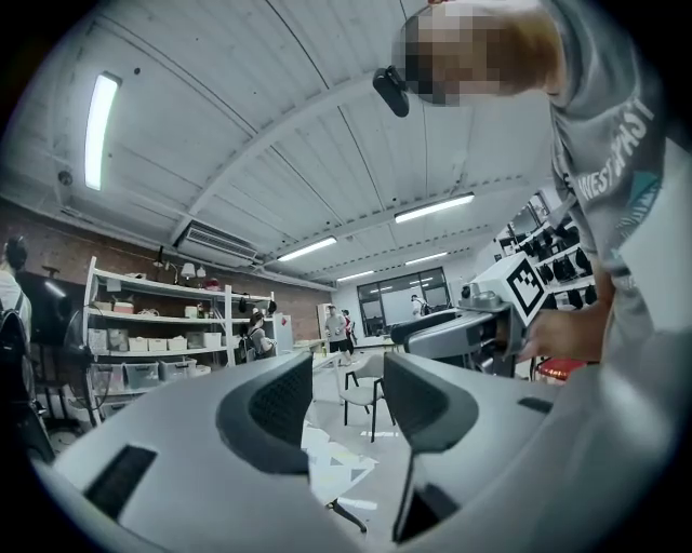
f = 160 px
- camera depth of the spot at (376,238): 367.4 centimeters.
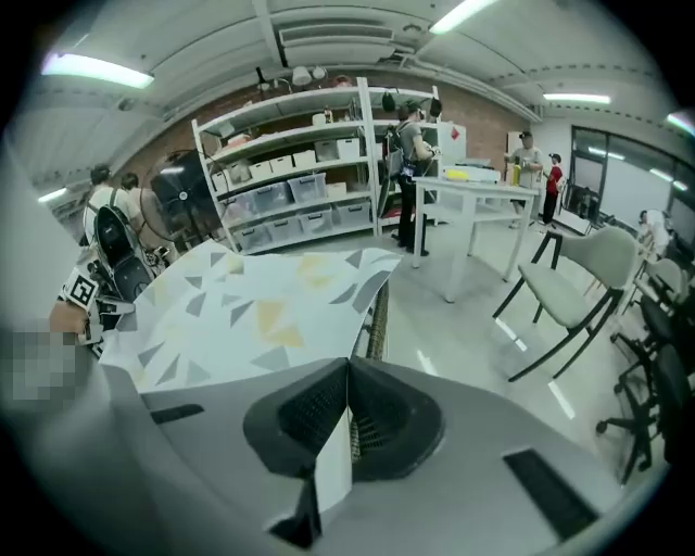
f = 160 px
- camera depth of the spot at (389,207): 163.5 centimeters.
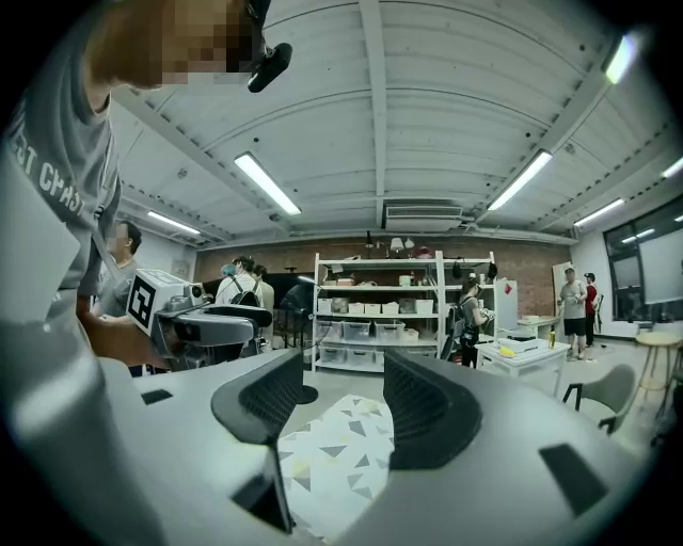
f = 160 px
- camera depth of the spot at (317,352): 256.1 centimeters.
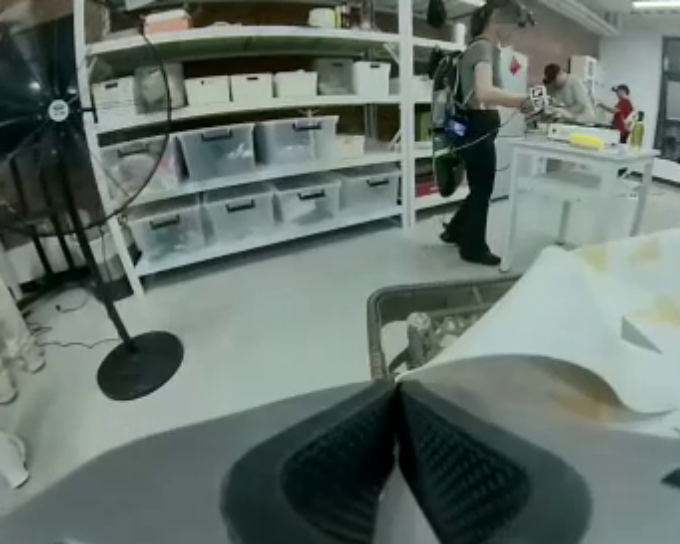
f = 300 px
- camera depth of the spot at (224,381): 122.5 centimeters.
